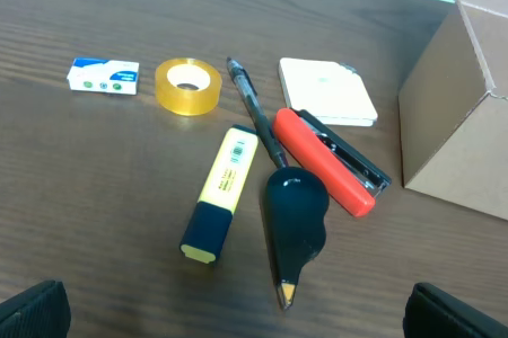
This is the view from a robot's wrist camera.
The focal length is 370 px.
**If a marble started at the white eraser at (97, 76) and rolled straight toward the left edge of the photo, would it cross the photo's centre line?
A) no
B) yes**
A

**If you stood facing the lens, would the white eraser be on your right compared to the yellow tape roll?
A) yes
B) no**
A

